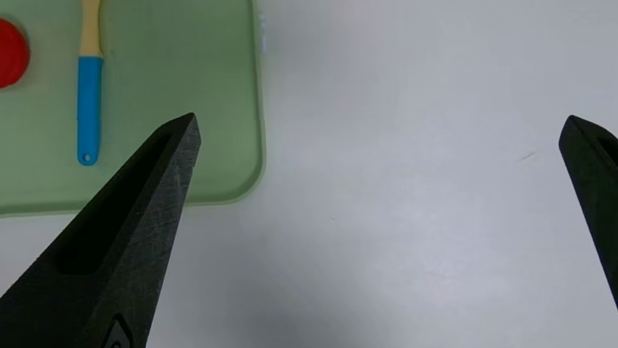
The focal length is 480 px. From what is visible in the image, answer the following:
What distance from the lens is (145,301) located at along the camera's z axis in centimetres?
8.8

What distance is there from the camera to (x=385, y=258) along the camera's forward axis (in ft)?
1.217

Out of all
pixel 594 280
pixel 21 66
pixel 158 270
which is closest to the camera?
pixel 158 270

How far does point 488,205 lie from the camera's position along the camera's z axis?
1.195 ft

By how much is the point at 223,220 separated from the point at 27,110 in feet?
0.542

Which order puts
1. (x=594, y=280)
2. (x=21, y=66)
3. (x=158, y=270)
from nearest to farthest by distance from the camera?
(x=158, y=270) → (x=21, y=66) → (x=594, y=280)

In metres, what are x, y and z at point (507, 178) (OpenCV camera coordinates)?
(0.155, 0.003, 0.361)

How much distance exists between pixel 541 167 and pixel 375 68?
0.151 metres

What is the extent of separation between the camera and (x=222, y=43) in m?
0.352

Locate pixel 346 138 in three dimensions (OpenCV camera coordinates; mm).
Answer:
(29, -27, 361)

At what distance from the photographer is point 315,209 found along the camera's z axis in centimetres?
36.7

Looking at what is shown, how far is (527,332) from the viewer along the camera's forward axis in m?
0.376

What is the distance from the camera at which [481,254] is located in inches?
14.53

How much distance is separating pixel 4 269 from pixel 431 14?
0.378 metres

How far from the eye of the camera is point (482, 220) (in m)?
0.366

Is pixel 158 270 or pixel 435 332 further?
pixel 435 332

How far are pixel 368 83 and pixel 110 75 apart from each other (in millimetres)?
191

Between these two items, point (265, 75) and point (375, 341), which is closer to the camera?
point (265, 75)

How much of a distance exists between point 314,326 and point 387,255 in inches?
3.17

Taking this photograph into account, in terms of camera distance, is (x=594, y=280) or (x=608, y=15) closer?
(x=608, y=15)

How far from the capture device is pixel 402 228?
0.368 meters

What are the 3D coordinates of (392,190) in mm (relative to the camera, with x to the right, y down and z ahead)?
(65, 13, 364)

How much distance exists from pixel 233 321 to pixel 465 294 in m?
0.183
